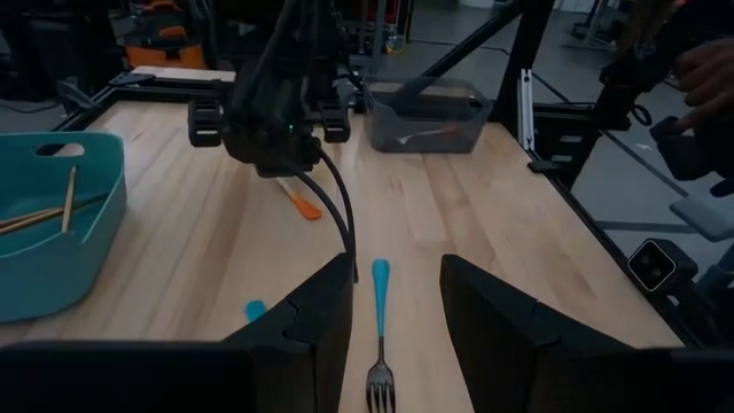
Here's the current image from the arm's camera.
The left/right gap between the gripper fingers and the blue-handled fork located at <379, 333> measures 0.2 centimetres to the left.
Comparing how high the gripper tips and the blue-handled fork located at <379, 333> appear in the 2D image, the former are higher.
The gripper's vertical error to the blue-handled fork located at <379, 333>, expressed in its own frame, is 16.0 centimetres down.
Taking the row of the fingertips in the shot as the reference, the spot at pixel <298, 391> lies below it.
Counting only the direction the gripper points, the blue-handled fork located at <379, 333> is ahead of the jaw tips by 17.6 centimetres.
